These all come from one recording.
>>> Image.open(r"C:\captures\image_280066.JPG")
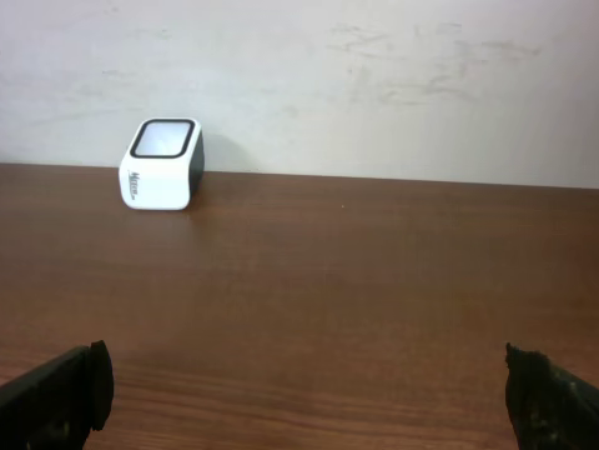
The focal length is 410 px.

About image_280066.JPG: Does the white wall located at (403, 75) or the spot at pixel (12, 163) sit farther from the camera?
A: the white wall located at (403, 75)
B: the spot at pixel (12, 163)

B

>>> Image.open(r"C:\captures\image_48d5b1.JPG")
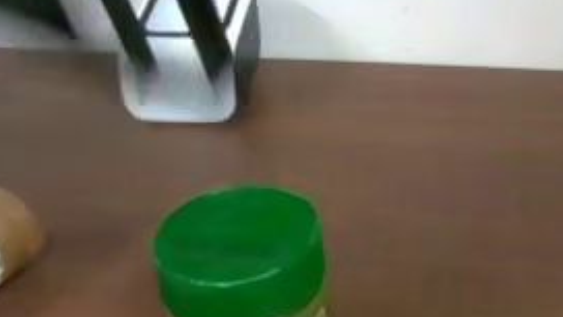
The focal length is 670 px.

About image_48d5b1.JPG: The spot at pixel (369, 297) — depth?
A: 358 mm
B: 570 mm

A

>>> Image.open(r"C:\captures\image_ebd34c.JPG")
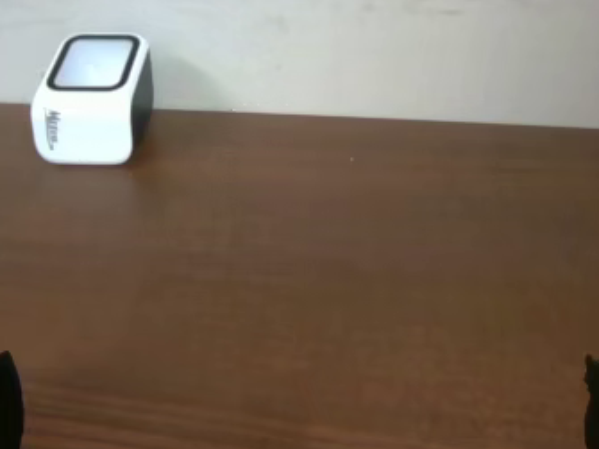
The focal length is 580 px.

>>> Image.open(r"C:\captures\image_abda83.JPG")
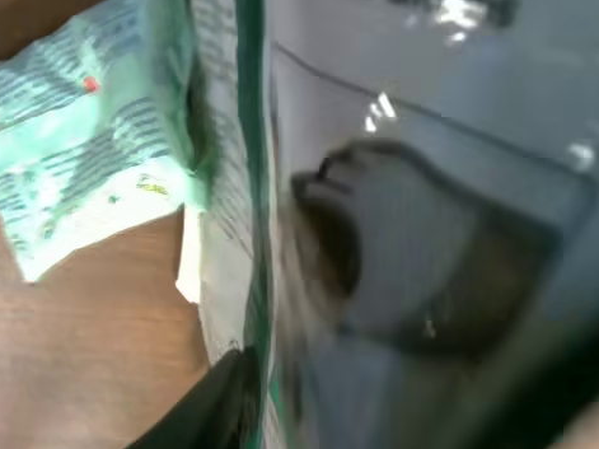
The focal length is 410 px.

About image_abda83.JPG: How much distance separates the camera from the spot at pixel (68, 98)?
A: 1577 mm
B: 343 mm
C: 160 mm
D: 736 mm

C

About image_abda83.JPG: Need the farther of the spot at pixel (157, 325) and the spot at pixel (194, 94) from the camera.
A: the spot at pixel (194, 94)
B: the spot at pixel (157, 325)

B

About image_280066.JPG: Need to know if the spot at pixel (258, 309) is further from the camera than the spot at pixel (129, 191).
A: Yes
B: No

B

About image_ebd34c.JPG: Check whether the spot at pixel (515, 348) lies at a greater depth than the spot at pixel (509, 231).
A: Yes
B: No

B

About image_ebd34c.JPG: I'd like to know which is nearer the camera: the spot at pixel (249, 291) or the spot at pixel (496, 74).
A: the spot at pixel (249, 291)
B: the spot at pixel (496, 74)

A

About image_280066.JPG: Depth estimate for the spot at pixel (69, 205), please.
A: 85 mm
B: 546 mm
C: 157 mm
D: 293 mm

B

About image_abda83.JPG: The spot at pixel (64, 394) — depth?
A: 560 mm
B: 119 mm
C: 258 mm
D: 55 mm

C

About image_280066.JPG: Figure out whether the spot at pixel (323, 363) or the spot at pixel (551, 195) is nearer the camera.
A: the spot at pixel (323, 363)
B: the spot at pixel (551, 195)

A

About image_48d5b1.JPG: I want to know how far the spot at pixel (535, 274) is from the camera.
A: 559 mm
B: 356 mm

B

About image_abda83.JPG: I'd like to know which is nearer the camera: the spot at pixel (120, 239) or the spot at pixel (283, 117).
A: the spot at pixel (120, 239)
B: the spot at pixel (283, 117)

B

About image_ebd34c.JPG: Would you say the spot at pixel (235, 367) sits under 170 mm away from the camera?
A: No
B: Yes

A

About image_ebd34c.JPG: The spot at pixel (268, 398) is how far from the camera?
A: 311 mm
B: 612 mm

A

